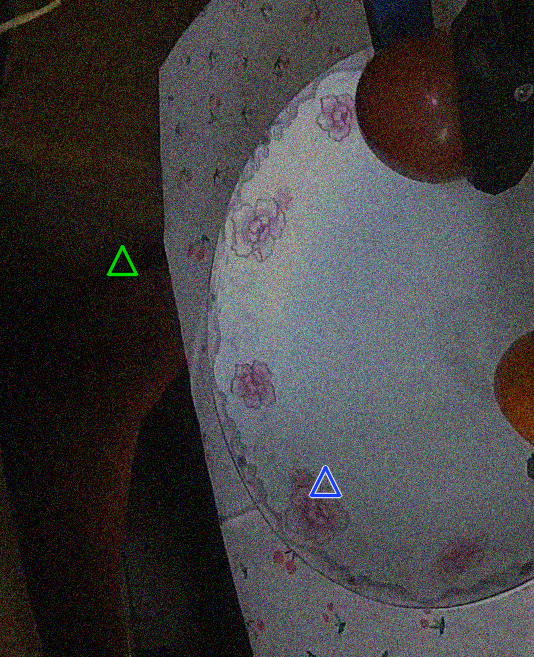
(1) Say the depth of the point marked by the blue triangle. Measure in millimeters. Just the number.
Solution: 237
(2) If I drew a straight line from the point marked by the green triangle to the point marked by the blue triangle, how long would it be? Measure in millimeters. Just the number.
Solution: 323
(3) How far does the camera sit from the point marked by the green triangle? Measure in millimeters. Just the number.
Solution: 508
